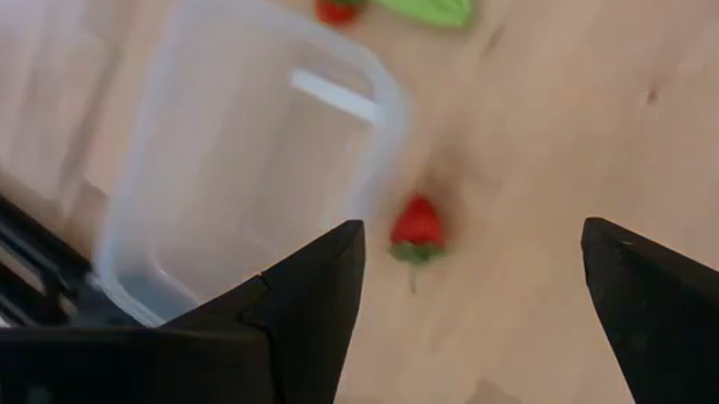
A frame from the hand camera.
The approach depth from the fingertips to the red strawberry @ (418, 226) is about 0.147 m.
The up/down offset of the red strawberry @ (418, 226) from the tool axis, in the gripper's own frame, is 0.075 m down.
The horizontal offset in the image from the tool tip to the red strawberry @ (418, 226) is 0.013 m to the left.
